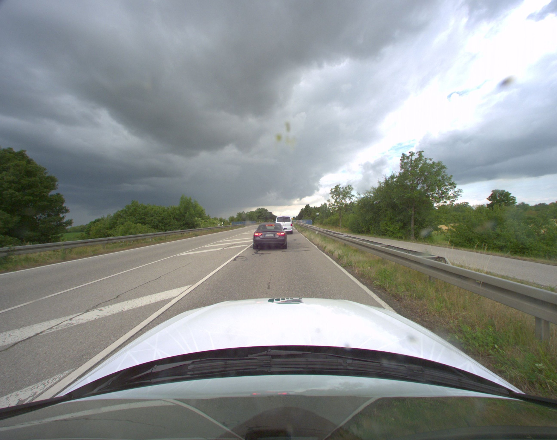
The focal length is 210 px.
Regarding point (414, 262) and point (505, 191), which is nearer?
point (414, 262)

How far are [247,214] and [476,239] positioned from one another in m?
71.4

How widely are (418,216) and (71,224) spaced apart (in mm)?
28319

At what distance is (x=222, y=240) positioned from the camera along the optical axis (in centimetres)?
1673

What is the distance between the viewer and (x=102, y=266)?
290 inches

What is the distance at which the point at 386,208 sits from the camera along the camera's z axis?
628 inches

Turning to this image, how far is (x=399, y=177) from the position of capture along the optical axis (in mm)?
13457

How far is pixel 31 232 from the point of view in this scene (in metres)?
16.9

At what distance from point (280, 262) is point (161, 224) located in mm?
22504

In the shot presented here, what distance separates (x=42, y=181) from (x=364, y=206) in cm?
2660

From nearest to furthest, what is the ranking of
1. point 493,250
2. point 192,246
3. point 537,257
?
point 537,257 < point 493,250 < point 192,246

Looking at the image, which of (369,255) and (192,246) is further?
(192,246)

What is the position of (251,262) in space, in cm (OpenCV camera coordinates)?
(-114, 158, 767)

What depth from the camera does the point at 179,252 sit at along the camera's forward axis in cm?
1054

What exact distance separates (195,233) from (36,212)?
1179 cm

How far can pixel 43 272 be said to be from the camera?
261 inches

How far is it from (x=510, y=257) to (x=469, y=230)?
12.0ft

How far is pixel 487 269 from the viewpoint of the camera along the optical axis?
5.89m

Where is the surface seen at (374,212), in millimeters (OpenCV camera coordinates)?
(8205, -521, 18615)

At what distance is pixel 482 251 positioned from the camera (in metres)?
8.69

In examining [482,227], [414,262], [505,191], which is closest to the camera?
[414,262]

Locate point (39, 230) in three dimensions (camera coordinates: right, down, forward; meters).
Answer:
(-19.30, 0.91, 16.55)

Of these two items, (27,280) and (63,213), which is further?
(63,213)
